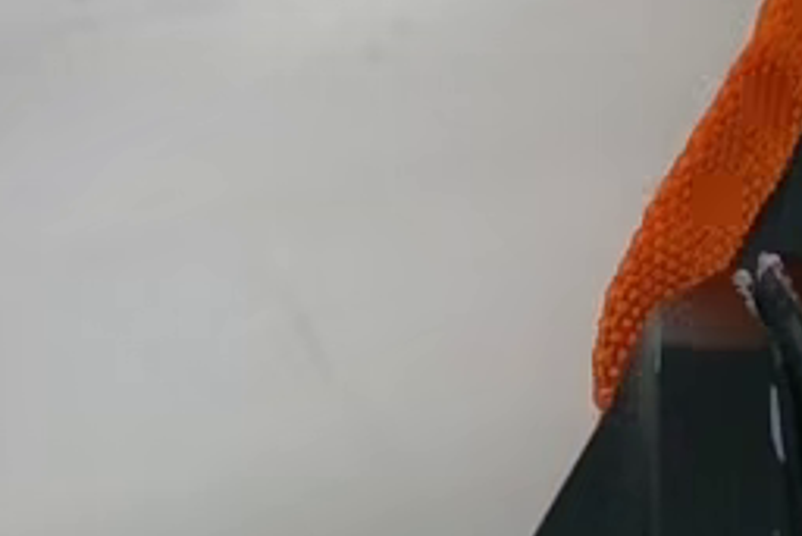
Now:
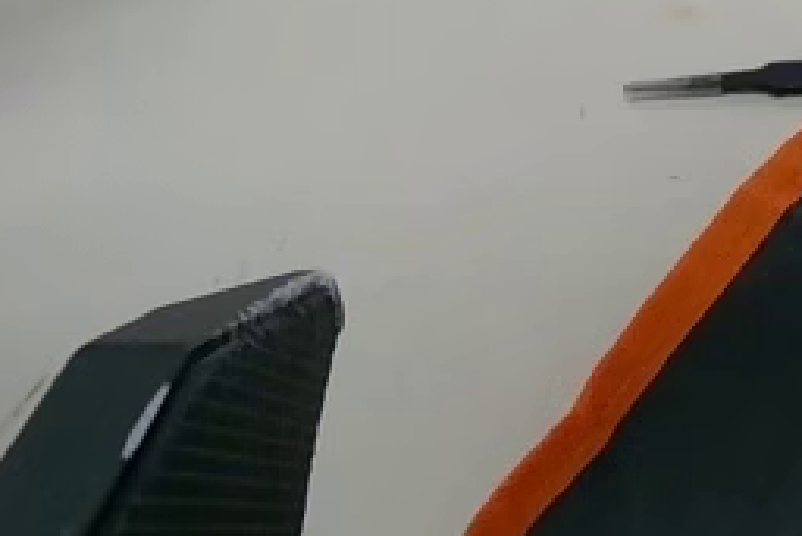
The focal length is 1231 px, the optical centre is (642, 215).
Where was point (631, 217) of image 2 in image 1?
out of view
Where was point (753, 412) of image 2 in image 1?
out of view
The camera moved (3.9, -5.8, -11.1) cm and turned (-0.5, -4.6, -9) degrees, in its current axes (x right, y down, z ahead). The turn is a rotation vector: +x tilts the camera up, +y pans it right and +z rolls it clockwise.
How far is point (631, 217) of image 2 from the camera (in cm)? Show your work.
Same point in image 1: out of view, so can't triangulate
Depth ≈ 27.8 cm
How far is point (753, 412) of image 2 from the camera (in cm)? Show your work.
Same point in image 1: out of view, so can't triangulate
Depth ≈ 23.6 cm
